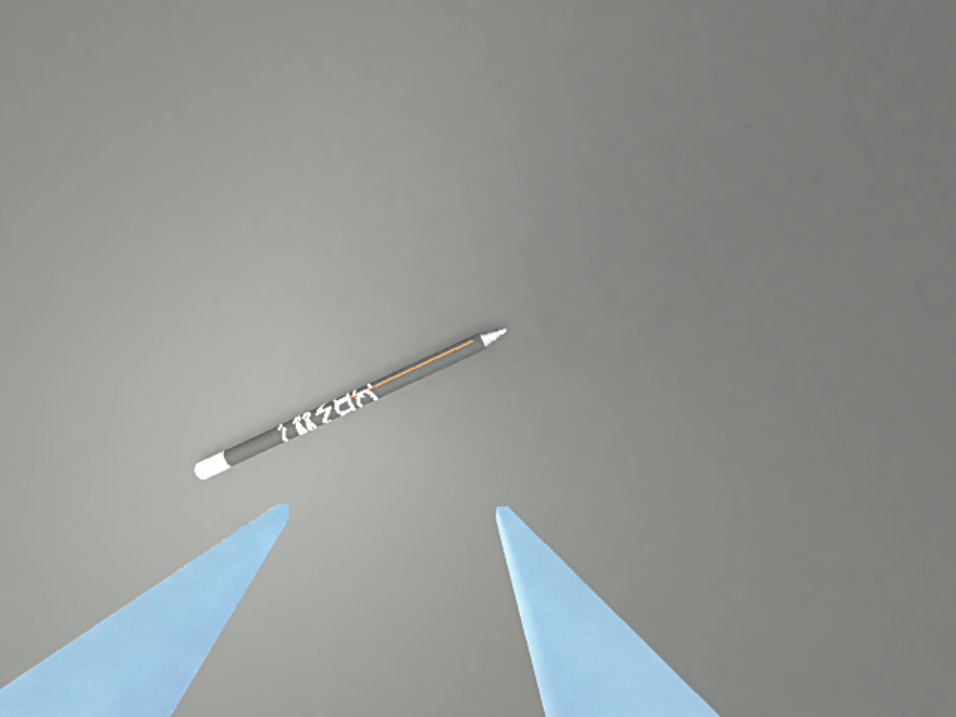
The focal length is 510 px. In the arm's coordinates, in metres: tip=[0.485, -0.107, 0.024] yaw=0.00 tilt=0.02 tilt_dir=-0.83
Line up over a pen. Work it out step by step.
Pen: at (347, 404)
Spot straight below the gripper: (405, 426)
Offset right in the image ≈ -0.025 m
Offset up in the image ≈ 0.012 m
Image right, in the arm's axes = (cos(yaw), sin(yaw)) = (cos(0.00), sin(0.00)) = (1.000, 0.000)
Image up, in the arm's axes = (-sin(yaw), cos(yaw)) = (0.000, 1.000)
Move = offset right × image right + offset up × image up = -0.025 × (1.000, 0.000) + 0.012 × (0.000, 1.000) = (-0.025, 0.012) m
Goal = tip + move = (0.485, -0.107) + (-0.025, 0.012) = (0.460, -0.095) m
Length of the move = √((-0.025)² + 0.012²) = 0.028 m
Already lined up (within 0.02 m)? 0.028 ≥ 0.02, so no
